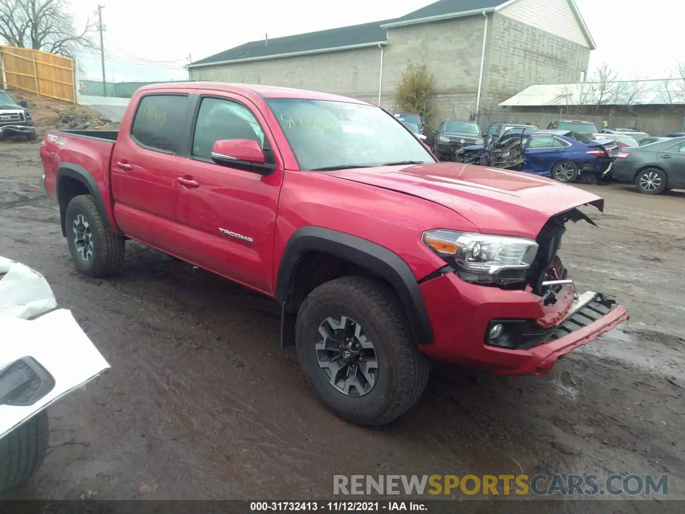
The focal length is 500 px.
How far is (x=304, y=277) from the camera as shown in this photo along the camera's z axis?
10.4ft

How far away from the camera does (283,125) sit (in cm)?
335

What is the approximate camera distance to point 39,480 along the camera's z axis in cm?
239

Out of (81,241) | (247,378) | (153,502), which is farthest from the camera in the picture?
(81,241)

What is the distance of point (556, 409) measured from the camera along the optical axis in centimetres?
316

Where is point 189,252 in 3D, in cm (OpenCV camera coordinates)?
(-117, -3, 384)

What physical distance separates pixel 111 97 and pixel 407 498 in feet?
124

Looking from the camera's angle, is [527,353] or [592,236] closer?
[527,353]

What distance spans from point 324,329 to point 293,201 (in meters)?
0.79

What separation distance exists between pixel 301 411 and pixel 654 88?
113ft

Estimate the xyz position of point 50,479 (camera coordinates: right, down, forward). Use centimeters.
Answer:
(-140, 107, 240)

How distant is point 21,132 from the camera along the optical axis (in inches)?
713

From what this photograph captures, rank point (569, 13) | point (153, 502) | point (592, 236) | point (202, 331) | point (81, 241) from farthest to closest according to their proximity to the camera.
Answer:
point (569, 13) → point (592, 236) → point (81, 241) → point (202, 331) → point (153, 502)

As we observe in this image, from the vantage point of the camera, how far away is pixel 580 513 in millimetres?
2367

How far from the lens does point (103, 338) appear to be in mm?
3803

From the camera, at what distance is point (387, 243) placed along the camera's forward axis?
101 inches

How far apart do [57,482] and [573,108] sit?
1349 inches

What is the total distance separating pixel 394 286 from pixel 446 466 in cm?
100

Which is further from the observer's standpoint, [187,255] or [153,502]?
[187,255]

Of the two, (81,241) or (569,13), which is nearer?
(81,241)

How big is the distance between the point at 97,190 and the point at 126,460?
2865 millimetres

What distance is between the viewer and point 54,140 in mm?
5191

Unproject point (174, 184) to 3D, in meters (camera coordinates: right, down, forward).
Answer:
(-1.28, -0.55, 3.83)
